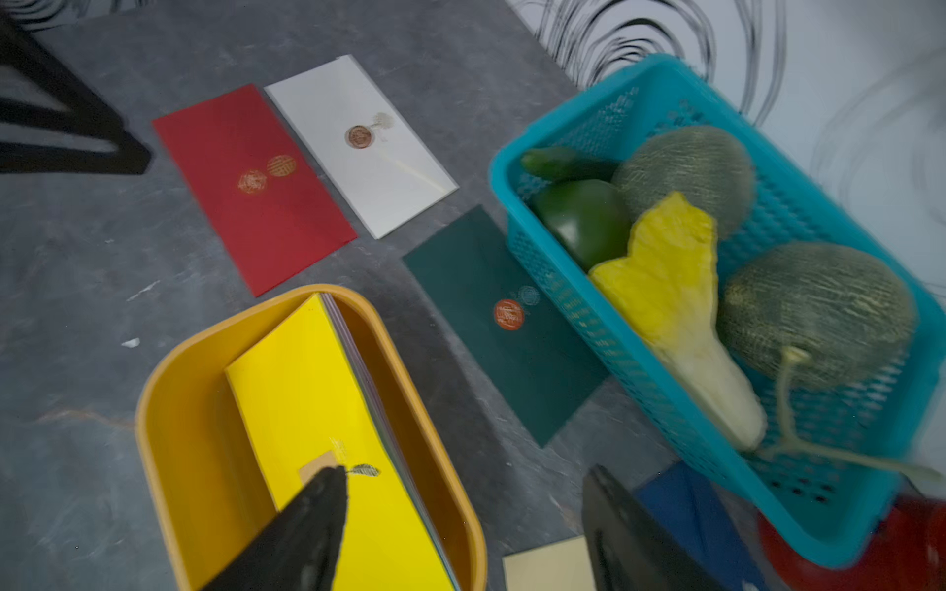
To line the gripper up with the basket @ (823, 501), it should move 256 millimetres to the right and 142 millimetres down.
Projected onto the approach axis, the distance from the fingertips to the basket @ (823, 501) comes to 89 millimetres.
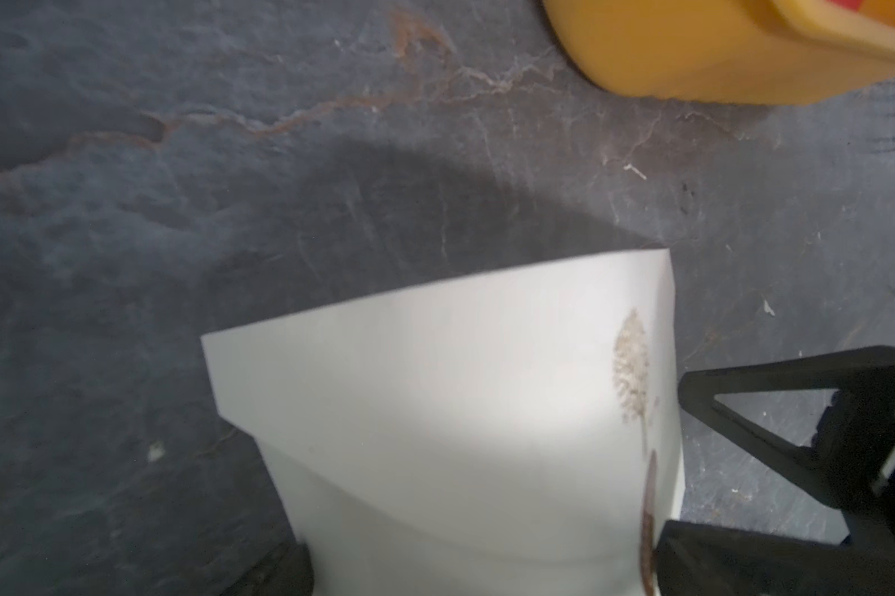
To line the gripper up with the orange storage box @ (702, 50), it should move 64 millimetres to the right and 109 millimetres up.
Projected onto the approach axis, the distance from the fingertips to the orange storage box comes to 72 millimetres.
